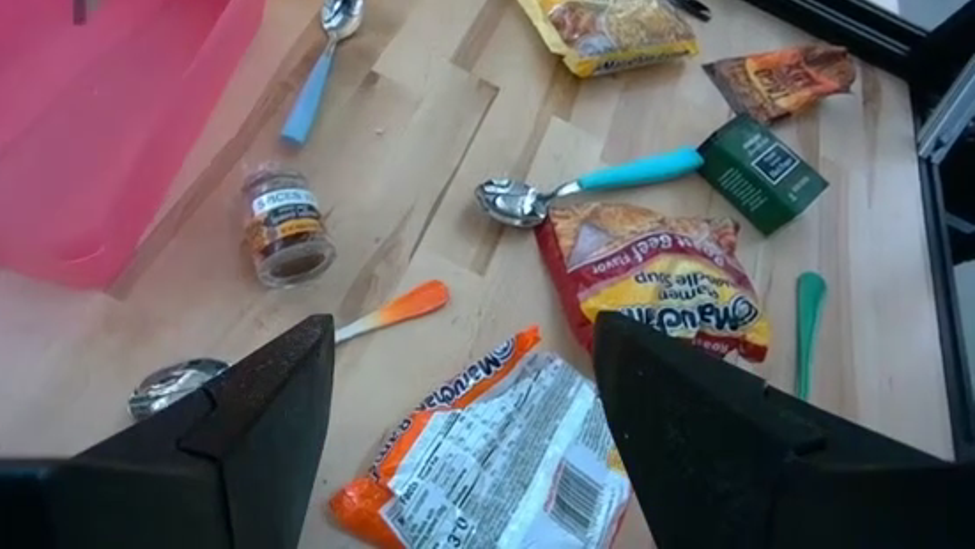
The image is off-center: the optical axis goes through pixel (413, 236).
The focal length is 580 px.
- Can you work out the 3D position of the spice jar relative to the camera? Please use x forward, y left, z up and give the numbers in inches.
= (11.2, 2.5, 0.1)
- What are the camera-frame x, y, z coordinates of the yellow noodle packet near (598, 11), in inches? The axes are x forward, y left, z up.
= (17.7, -5.7, 6.9)
